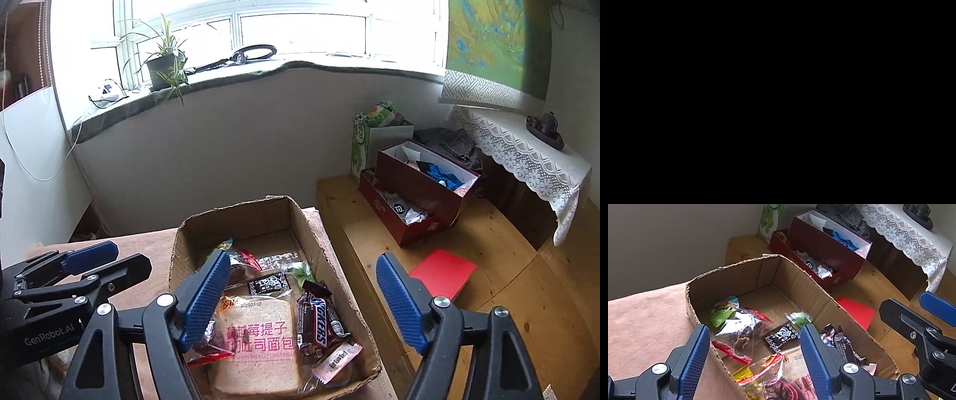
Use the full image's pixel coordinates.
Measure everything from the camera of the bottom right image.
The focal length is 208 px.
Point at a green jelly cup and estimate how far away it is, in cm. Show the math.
Position in the image: (724, 312)
Opposite edges: (710, 322), (737, 297)
Apparent span = √((737 − 710)² + (322 − 297)²) = 37 px
Physical span ≈ 5.0 cm
Depth = focal length × physical span ÷ apparent span = 208 × 5.0 ÷ 37 = 28.1 cm
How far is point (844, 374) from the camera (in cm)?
7.4
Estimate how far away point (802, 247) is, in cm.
78.1
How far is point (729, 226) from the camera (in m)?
0.842
